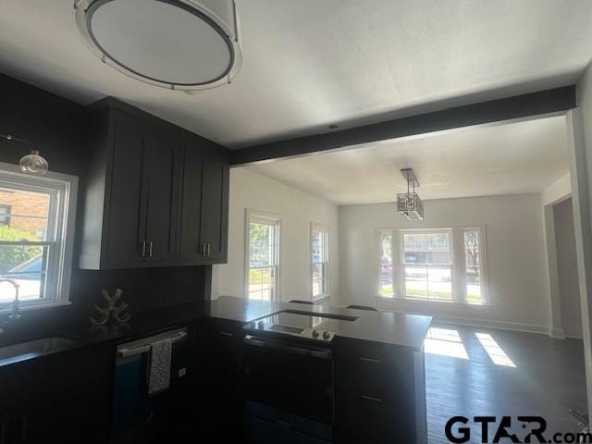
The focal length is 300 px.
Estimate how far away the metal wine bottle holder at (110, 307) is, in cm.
238.9
